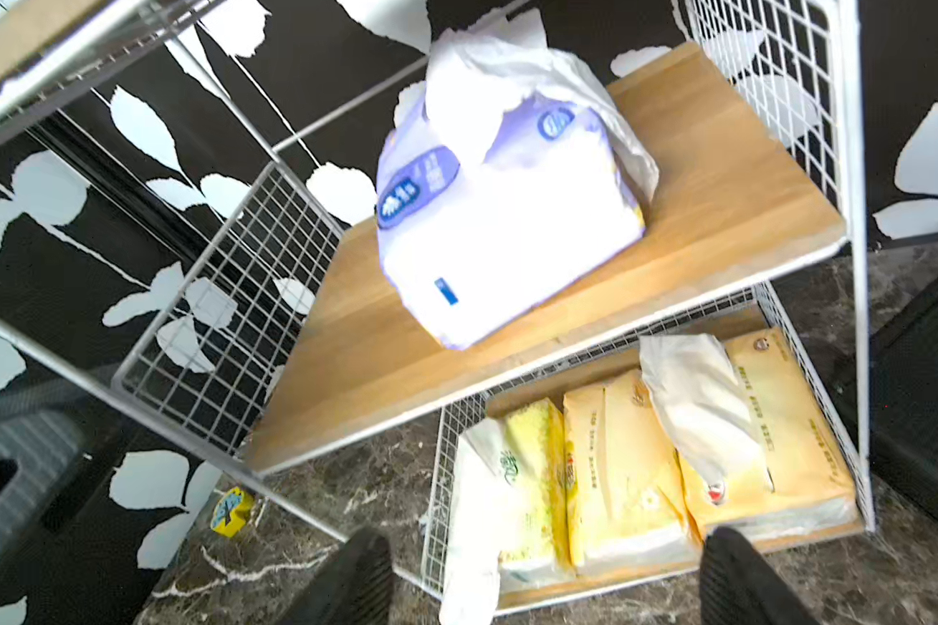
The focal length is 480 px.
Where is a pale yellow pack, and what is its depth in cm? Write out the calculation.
Location: (628, 516)
Edges: (568, 487), (677, 461)
Size in the image = √((677 − 568)² + (487 − 461)²) = 112 px
Real size ≈ 8.0 cm
Distance from the camera = focal length × real size ÷ size in the image = 480 × 8.0 ÷ 112 = 34.3 cm
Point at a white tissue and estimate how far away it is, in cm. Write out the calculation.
Location: (691, 379)
Edges: (675, 335), (728, 478)
Size in the image = √((728 − 675)² + (478 − 335)²) = 153 px
Real size ≈ 10.5 cm
Distance from the camera = focal length × real size ÷ size in the image = 480 × 10.5 ÷ 153 = 32.9 cm
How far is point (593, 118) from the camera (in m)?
0.186
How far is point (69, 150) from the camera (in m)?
0.601
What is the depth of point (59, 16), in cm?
12.0
